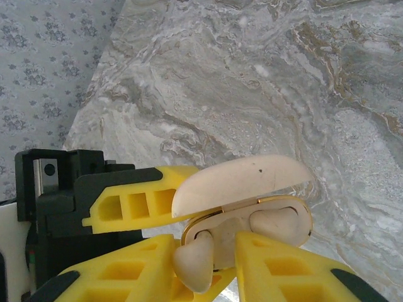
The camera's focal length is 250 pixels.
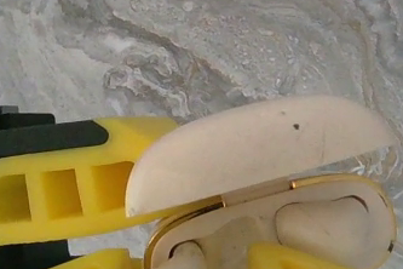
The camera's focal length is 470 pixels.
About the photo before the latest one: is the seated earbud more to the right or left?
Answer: right
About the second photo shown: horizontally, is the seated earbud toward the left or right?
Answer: right
